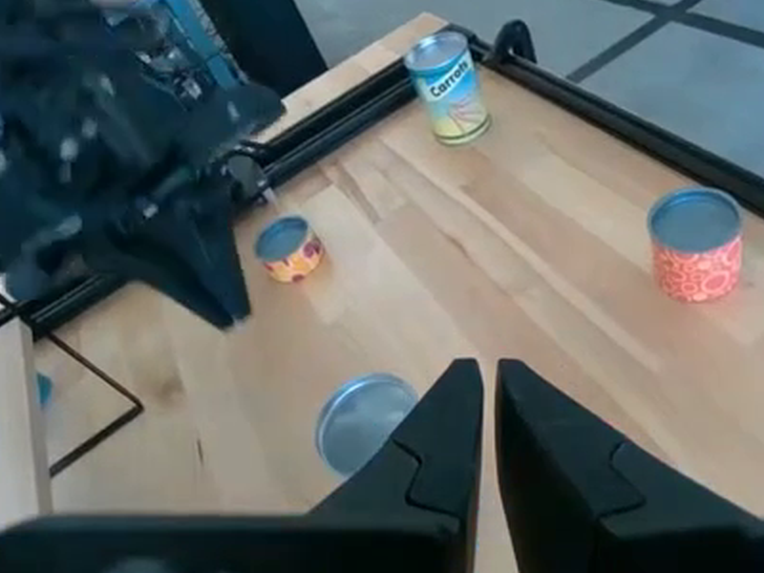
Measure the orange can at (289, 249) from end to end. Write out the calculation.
True size ≈ 5.7 cm
Opposite edges: (265, 266), (312, 233)
Size in pixels = √((312 − 265)² + (266 − 233)²) = 57 px
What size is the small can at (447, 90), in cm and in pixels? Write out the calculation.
True size ≈ 11.3 cm
Opposite edges: (431, 37), (462, 141)
Size in pixels = √((462 − 431)² + (141 − 37)²) = 109 px
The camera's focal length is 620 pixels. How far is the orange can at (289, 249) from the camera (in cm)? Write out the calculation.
Depth = focal length × true size ÷ size in pixels = 620 × 5.7 ÷ 57 = 62.0 cm
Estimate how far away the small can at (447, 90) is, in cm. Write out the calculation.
Depth = focal length × true size ÷ size in pixels = 620 × 11.3 ÷ 109 = 64.3 cm
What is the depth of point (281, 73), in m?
2.658
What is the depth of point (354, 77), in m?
0.867
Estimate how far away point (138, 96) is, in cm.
30.2
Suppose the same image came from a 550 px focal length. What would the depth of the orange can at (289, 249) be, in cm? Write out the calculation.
Depth = focal length × true size ÷ size in pixels = 550 × 5.7 ÷ 57 = 55.0 cm
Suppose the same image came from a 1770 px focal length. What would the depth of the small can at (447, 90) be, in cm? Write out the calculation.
Depth = focal length × true size ÷ size in pixels = 1770 × 11.3 ÷ 109 = 183.5 cm
